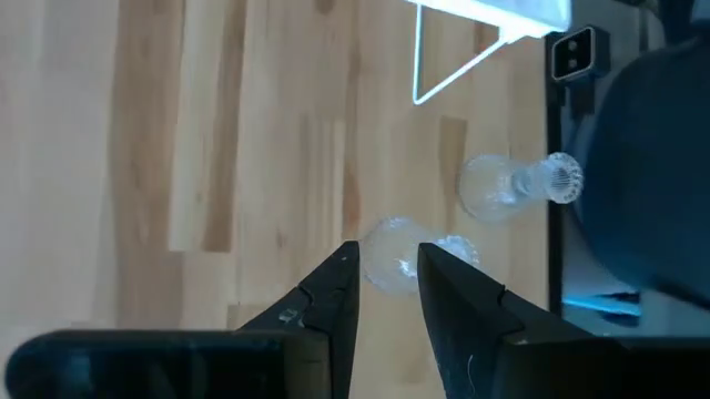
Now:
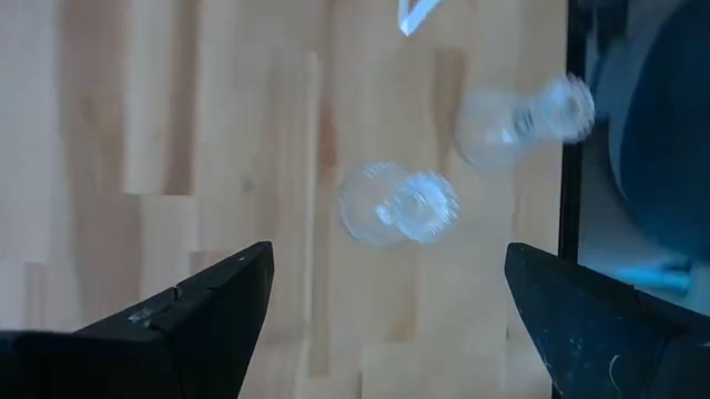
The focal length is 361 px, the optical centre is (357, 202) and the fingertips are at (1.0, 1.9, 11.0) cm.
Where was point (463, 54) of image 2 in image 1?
[464, 122]
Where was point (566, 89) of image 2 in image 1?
[559, 162]
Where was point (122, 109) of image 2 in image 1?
[169, 172]
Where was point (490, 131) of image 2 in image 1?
[491, 190]
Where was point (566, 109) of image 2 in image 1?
[557, 176]
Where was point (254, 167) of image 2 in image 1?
[287, 223]
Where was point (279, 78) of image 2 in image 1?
[309, 142]
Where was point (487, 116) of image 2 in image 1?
[488, 177]
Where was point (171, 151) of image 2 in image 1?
[212, 210]
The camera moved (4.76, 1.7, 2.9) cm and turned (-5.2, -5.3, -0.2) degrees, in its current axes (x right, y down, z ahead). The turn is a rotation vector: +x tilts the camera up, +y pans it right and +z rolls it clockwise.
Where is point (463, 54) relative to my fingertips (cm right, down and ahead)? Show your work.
Same point in image 1: (464, 122)
Lens distortion: small
With the camera's turn undone = (464, 122) rotated by (5.2, 5.3, 0.2) degrees = (505, 84)
Shift in x = 505 - 463 = 42 px
Pixels from centre = 505 - 357 = 148 px
Depth = (focal length * move right - pixels from centre * move ahead) / shift = (361 * 4.76 - 148 * 2.9) / 42 = (1718.36 - 429.2) / 42 = 1289.16 / 42 = 30.7 cm
Right of the camera = (x - centre x) * depth / focal length = (463 - 357) * 30.7 / 361 = 9.0 cm
Down from the camera = (y - centre y) * depth / focal length = (54 - 202) * 30.7 / 361 = -12.6 cm
From the fingertips = (right, down, depth) - fingertips = (9.0, -12.6, 30.7) - (1.0, 1.9, 11.0) = (8.0, -14.5, 19.7) cm
Is that point where the fingertips would close? no
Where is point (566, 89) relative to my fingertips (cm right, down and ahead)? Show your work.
Same point in image 1: (559, 162)
Lens distortion: small
With the camera's turn undone = (559, 162) rotated by (5.2, 5.3, 0.2) degrees = (609, 126)
Shift in x = 609 - 566 = 43 px
Pixels from centre = 609 - 357 = 252 px
Depth = (focal length * move right - pixels from centre * move ahead) / shift = (361 * 4.76 - 252 * 2.9) / 43 = (1718.36 - 730.8) / 43 = 987.56 / 43 = 23.0 cm
Right of the camera: about 13.5 cm
Down from the camera: about -7.3 cm
From the fingertips = (right, down, depth) - fingertips = (13.5, -7.3, 23.0) - (1.0, 1.9, 11.0) = (12.5, -9.2, 12.0) cm
Is that point where the fingertips would close? no
